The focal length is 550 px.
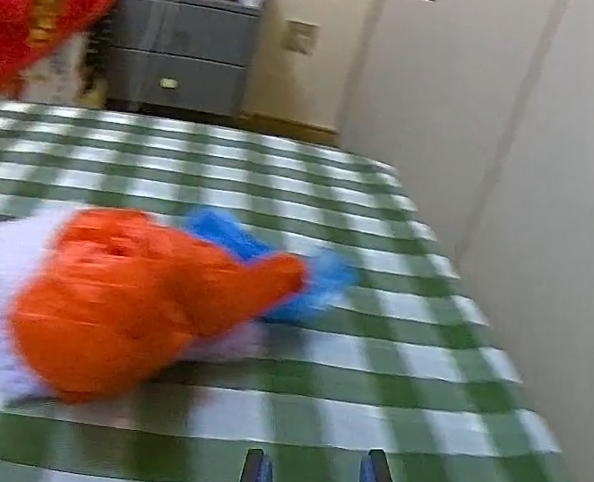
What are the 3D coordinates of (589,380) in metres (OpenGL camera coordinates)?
(0.300, -0.134, -0.496)

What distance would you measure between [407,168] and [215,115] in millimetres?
457

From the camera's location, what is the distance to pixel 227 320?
24.8 cm

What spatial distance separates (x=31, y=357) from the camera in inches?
6.39

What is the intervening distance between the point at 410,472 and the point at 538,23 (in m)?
0.684

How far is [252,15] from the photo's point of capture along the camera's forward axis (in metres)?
1.147

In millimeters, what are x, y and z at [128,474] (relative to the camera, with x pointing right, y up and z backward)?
(-67, -89, -194)

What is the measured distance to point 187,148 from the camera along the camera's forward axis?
52.5 cm

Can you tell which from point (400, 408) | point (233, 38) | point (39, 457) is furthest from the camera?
point (233, 38)

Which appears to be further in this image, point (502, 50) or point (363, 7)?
point (363, 7)

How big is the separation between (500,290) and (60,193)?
55.0 centimetres

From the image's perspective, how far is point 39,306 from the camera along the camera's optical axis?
0.164 m

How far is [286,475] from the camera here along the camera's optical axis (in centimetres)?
21.4

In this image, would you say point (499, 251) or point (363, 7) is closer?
point (499, 251)

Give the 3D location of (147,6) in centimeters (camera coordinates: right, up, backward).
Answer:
(-32.1, 51.6, -109.3)

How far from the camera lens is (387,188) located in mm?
553

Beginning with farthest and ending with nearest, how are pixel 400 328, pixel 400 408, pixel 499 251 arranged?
1. pixel 499 251
2. pixel 400 328
3. pixel 400 408

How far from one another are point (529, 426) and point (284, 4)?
1.423 metres

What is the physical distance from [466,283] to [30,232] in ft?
2.157

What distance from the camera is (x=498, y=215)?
2.400 feet

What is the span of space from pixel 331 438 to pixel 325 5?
1456 mm

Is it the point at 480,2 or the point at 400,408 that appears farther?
the point at 480,2

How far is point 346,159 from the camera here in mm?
611
